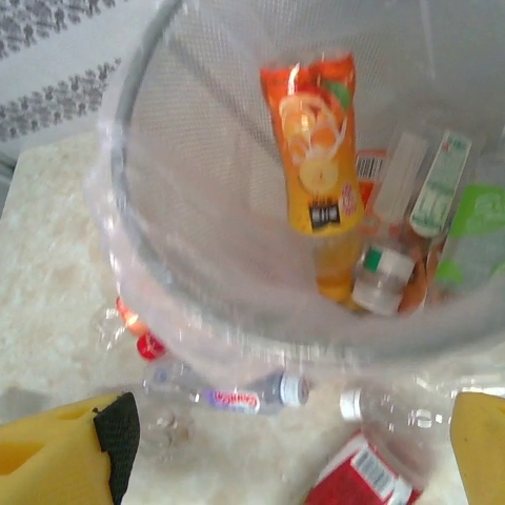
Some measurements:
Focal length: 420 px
Q1. If the blue-capped bottle at (250, 396) were shoved straight away from the red-labelled bottle at (360, 479), which way would it slide in the camera's view, left or right?
A1. Left.

Q2. If a marble started at the red-labelled bottle at (360, 479) and rolled straight toward the right edge of the photo, would it cross the photo's centre line?
A2. No.

Q3. If a waterline drawn on the image rose steadily from its bottom edge, which of the blue-capped bottle at (250, 396) or the red-labelled bottle at (360, 479) would it reach last?
A3. The blue-capped bottle.

Q4. Sweeping a ruler's edge top-to-bottom across the picture, which object does it meet first, the red-labelled bottle at (360, 479) or the orange-labelled bottle at (312, 158)?
A4. The orange-labelled bottle.

Q5. If the orange-labelled bottle at (312, 158) got shoved toward the green-labelled bottle at (486, 225), would it move to the right from the camera's view?
A5. Yes.

Q6. With a dark bar growing down from the image's top, would the blue-capped bottle at (250, 396) stay uncovered longer than the green-labelled bottle at (486, 225)?
A6. Yes.

